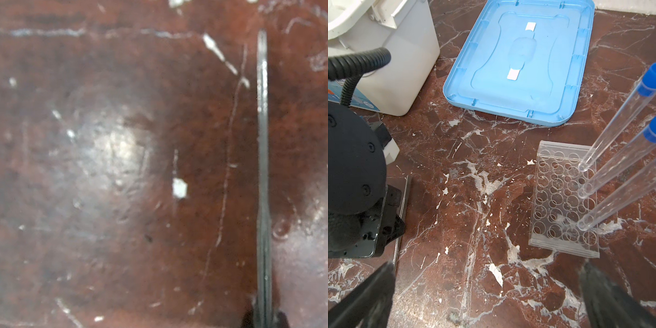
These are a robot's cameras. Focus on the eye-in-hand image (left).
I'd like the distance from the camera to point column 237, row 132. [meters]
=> Maybe 0.071 meters.
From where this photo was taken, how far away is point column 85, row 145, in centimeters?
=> Roughly 8.0 centimeters.
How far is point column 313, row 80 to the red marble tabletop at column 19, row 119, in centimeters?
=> That's roughly 6.5 centimeters.
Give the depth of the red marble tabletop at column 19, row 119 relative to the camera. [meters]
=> It's about 0.080 meters away.
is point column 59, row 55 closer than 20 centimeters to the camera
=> Yes
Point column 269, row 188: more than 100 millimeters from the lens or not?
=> No
